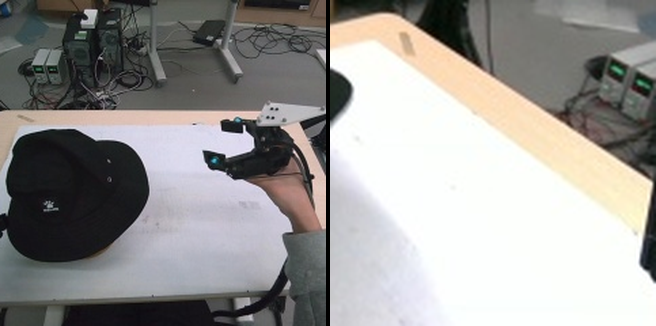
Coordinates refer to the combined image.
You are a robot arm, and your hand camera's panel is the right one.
Estimate the true distance between the surface at (419, 102) and the surface at (390, 319). (in millimetres)
279 mm
At what distance from the camera does the surface at (419, 102) appear? (in millimetres)
613 mm
How distant is the surface at (555, 100) from the surface at (537, 244)? (in millimetres)
1556 mm
How far into the scene is the surface at (611, 70), counting from the camera? (in millimetres)
1950 mm
what depth is the surface at (555, 100) at
(in millimetres)
1998 mm
camera to the surface at (390, 319) distance pls
(in millimetres)
392 mm
I want to know how far the surface at (601, 220) is from the camera. (in millimetres)
511 mm
